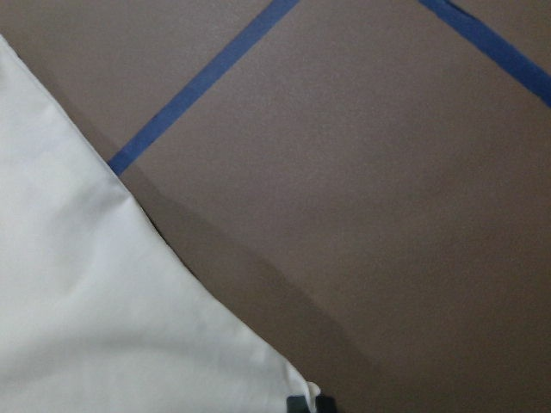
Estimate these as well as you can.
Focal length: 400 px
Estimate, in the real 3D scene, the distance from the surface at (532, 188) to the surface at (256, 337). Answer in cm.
about 12.7 cm
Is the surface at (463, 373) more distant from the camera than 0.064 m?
yep
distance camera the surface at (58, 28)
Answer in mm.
about 222 mm
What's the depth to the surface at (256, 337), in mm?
about 170 mm
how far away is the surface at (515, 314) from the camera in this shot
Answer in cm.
about 15.3 cm
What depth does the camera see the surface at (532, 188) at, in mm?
about 158 mm
